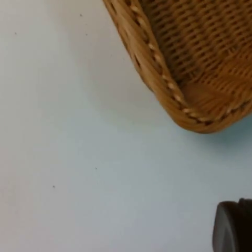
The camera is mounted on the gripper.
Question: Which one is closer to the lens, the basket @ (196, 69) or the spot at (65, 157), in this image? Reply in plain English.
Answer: When the basket @ (196, 69) and the spot at (65, 157) are compared by distance to the camera, the closer is the spot at (65, 157).

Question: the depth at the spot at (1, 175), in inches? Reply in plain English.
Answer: From the lens, the spot at (1, 175) is about 9.2 in away.

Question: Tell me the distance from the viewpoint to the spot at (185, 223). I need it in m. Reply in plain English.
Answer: Looking through the camera, the spot at (185, 223) is about 0.289 m away.

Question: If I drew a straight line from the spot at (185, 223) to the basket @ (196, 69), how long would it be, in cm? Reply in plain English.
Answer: The estimated distance from the basket @ (196, 69) to the spot at (185, 223) is 13.9 cm.

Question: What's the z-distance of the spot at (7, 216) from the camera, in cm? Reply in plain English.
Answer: The spot at (7, 216) has a depth from the camera of 23.3 cm.

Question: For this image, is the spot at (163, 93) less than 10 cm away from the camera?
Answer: no

